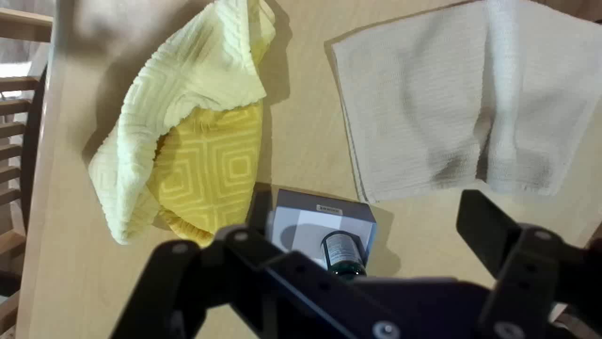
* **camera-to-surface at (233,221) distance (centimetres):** 41.6
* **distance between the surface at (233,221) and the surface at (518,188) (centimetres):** 36.2
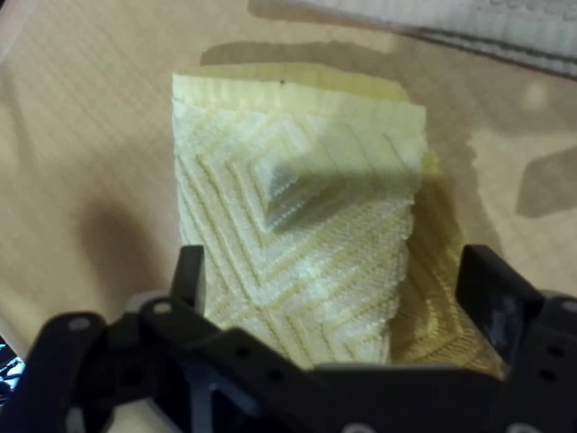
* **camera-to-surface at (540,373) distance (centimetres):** 9.0
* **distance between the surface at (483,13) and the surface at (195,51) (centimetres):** 11.9
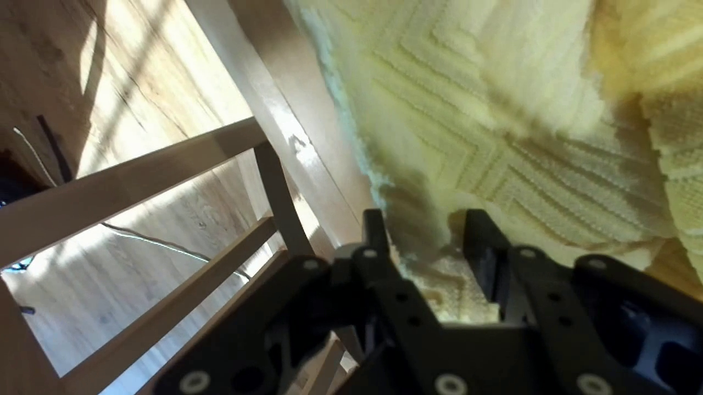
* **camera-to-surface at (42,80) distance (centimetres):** 111.7
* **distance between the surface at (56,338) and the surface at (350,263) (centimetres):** 176.7
